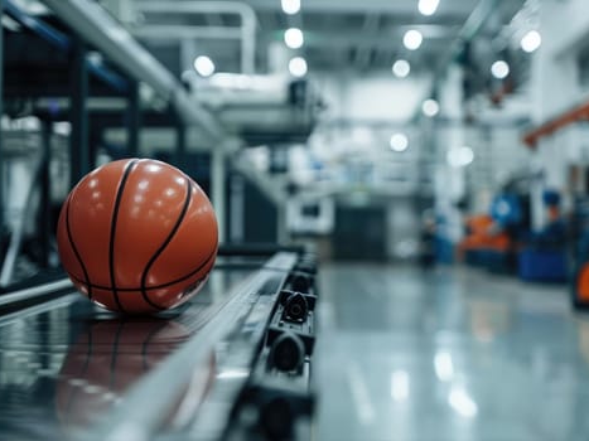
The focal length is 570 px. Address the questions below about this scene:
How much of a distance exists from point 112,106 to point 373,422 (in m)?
4.55

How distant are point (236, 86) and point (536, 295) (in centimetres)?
632

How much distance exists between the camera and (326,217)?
20111 millimetres

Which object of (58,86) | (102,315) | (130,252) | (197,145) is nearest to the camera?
(130,252)

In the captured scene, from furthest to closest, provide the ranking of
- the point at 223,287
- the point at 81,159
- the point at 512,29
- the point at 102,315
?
the point at 512,29 → the point at 81,159 → the point at 223,287 → the point at 102,315

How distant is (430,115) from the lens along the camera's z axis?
1719cm

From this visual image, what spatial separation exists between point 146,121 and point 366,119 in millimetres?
13257

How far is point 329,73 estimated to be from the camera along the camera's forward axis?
1914 cm

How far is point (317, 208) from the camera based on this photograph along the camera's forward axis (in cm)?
2006

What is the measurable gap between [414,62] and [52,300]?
1660 cm

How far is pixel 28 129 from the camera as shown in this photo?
646cm

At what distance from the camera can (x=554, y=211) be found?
11.0 metres

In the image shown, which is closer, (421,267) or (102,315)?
(102,315)

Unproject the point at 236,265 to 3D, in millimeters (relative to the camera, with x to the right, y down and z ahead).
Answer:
(-368, 285, 3655)

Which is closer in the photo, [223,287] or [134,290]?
[134,290]

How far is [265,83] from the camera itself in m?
6.55

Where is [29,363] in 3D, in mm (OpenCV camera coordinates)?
(-585, 317, 1290)

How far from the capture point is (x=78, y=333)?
5.21 ft

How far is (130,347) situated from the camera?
4.49ft

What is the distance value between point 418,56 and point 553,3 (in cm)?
577

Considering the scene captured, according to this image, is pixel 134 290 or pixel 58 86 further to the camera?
pixel 58 86

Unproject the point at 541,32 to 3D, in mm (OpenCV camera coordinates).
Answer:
(4850, -3700, 10986)

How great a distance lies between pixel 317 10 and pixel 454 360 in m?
8.41
